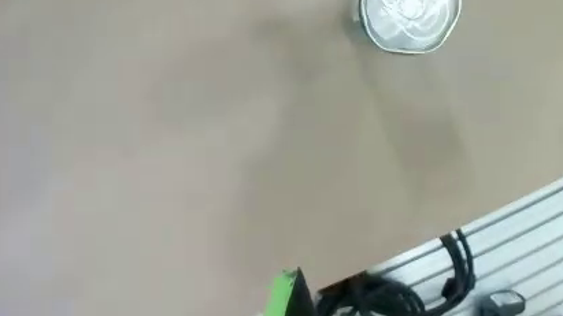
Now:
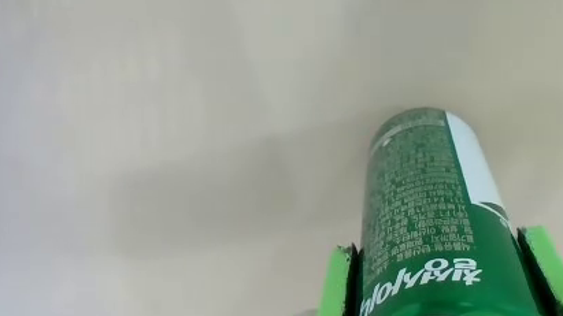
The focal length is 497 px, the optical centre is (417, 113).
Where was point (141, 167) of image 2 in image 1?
[185, 40]
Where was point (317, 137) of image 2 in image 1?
[297, 5]
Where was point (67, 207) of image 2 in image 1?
[126, 83]
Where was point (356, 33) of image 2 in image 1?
out of view
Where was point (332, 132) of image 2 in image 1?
[306, 0]
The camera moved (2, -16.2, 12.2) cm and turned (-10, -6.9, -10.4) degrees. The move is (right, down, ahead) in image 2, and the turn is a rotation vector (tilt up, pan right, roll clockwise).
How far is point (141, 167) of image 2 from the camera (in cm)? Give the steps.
Same point in image 1: (185, 40)
Lens distortion: too large to triangulate
Estimated depth: about 20.9 cm
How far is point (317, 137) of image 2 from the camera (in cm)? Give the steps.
Same point in image 1: (297, 5)
Lens distortion: small
Without the rotation = (297, 5) rotated by (10, 6.9, 10.4) degrees = (384, -103)
Disparity in y = -103 - 137 = -240 px
Pixels from centre = -103 - 113 = -216 px
Depth = (focal length * move down - pixels from centre * move ahead) / disparity = (497 * (-16.2) - (-216) * 12.2) / (-240) = (-8051.4 - (-2635.2)) / (-240) = -5416.2 / (-240) = 22.6 cm
